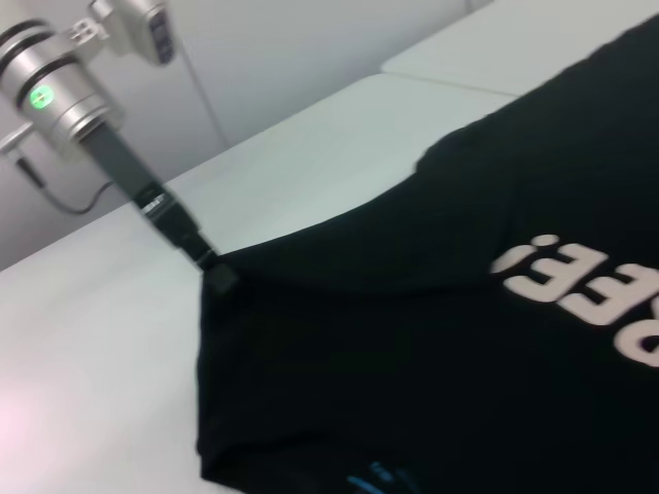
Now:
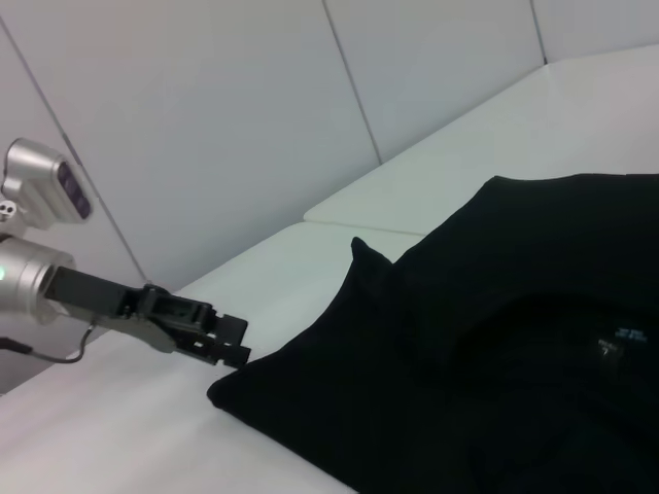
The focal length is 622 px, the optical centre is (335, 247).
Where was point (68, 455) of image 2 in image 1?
[150, 284]
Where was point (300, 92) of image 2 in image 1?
out of view
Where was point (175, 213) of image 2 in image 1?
[246, 57]
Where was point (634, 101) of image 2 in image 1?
out of view
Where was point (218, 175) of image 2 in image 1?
[292, 18]
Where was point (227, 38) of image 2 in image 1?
out of view
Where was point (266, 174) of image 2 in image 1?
[341, 19]
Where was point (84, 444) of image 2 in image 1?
[165, 275]
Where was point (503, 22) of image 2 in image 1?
out of view
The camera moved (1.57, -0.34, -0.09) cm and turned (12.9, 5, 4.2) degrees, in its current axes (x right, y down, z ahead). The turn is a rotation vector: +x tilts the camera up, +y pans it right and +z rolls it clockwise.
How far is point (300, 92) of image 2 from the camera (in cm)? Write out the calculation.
In image 1: out of view, so can't triangulate
Depth ≈ 88.8 cm
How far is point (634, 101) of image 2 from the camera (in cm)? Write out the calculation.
In image 1: out of view, so can't triangulate
Depth ≈ 78.0 cm
